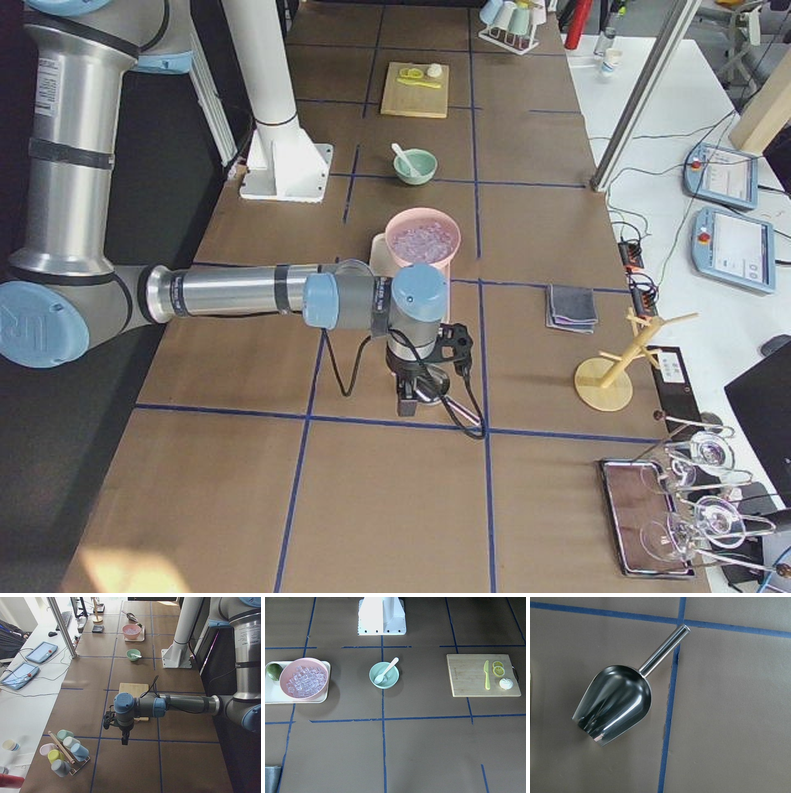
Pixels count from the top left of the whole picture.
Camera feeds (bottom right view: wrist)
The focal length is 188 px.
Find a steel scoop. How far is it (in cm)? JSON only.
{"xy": [613, 705], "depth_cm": 30.0}
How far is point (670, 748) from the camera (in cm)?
34.0
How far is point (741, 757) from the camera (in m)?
0.345
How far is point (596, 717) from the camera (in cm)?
30.8
